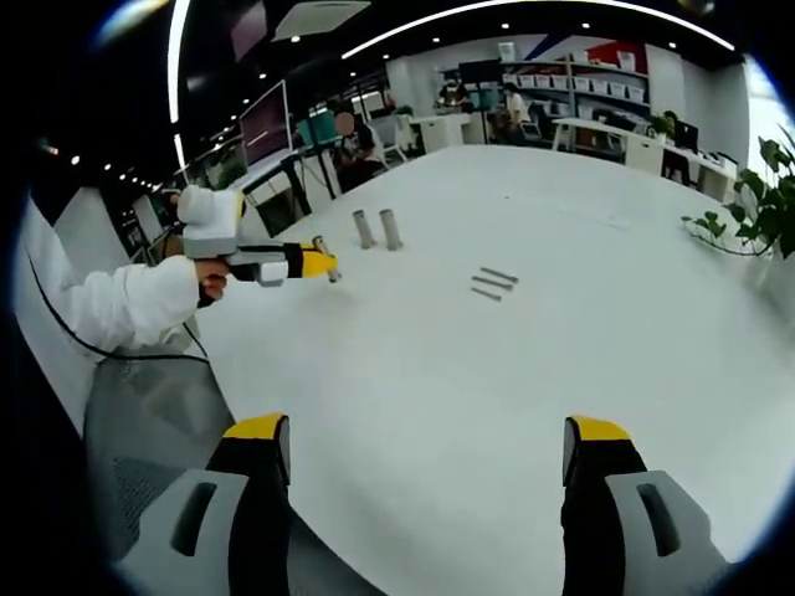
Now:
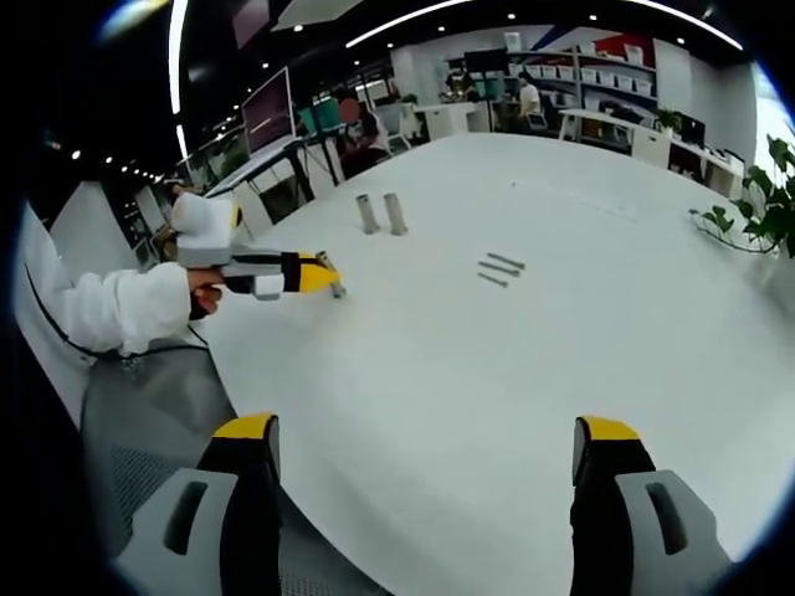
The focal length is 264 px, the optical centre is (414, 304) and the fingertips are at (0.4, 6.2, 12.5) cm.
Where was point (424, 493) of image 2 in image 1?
[420, 497]
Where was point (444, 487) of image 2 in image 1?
[438, 492]
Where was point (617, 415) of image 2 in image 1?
[607, 416]
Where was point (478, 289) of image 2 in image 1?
[472, 303]
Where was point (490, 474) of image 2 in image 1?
[482, 481]
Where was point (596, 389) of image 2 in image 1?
[587, 395]
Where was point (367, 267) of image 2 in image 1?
[363, 281]
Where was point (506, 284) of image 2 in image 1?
[499, 298]
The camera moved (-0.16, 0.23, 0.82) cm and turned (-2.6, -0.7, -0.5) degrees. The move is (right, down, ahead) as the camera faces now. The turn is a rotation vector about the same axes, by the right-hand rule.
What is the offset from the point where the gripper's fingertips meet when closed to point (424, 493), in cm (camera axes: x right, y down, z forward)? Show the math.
In image 1: (420, 497)
Lens distortion: too large to triangulate
Estimated depth ~ 14.9 cm
Right of the camera ~ 0.7 cm
Down from the camera ~ 13.2 cm
From the fingertips = (right, down, depth) - fingertips = (0.7, 13.2, 14.9) - (0.4, 6.2, 12.5) = (0.3, 7.0, 2.4) cm
Between the fingers? no
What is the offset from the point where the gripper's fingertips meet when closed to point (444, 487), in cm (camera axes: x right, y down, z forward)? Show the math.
In image 1: (438, 492)
Lens distortion: too large to triangulate
Estimated depth ~ 15.0 cm
Right of the camera ~ 2.1 cm
Down from the camera ~ 12.7 cm
From the fingertips = (right, down, depth) - fingertips = (2.1, 12.7, 15.0) - (0.4, 6.2, 12.5) = (1.7, 6.5, 2.5) cm
Between the fingers? no
